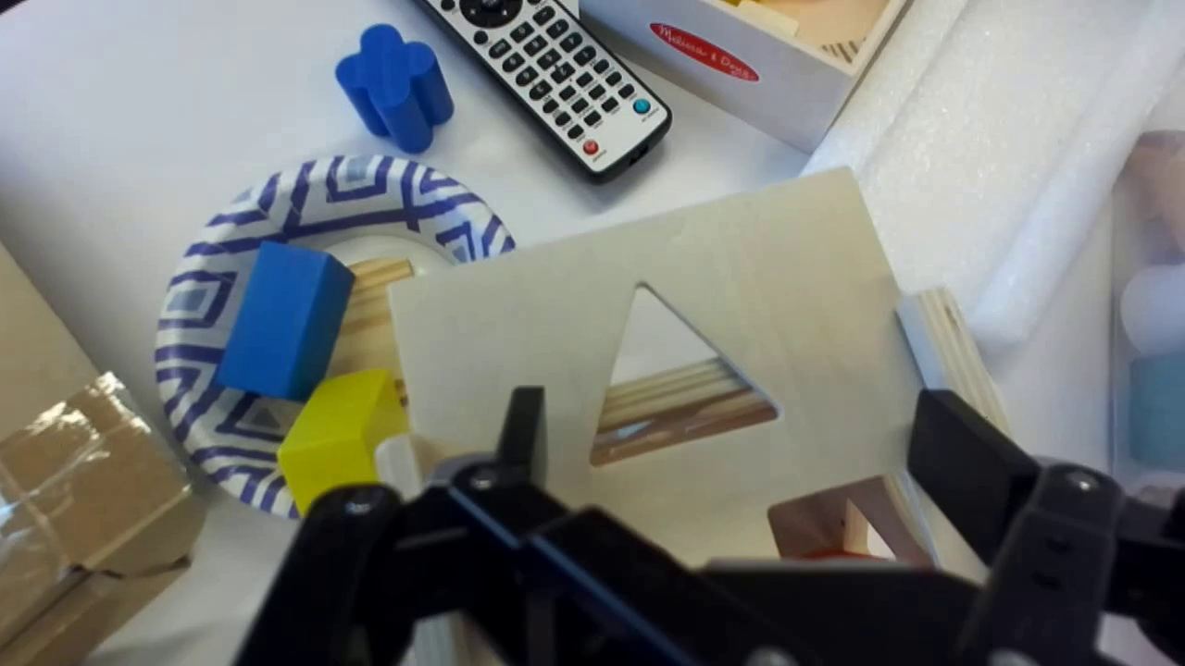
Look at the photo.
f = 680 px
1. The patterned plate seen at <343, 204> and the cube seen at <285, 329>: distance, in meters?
0.065
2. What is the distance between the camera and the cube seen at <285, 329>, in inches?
10.3
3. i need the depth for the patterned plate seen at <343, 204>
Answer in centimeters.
29.5
